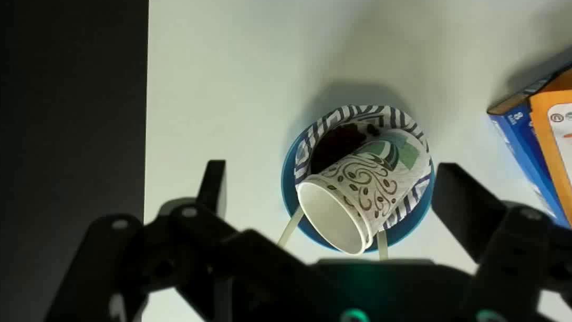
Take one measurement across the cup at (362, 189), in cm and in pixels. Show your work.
Real size ≈ 14.3 cm
Opposite edges: (317, 230), (418, 140)
Size in pixels = sqrt((418 - 317)^2 + (230 - 140)^2) = 135 px
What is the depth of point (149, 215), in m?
0.56
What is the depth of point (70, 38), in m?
0.75
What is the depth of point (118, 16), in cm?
72.5
